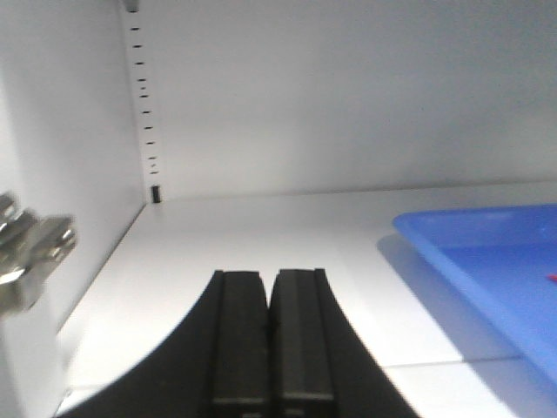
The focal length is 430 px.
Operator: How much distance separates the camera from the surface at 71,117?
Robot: Estimated at 334 mm.
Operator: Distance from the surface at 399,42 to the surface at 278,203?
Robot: The distance is about 251 mm.
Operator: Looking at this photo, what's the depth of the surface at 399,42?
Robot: Approximately 533 mm.
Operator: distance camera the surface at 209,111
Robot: 537 mm.
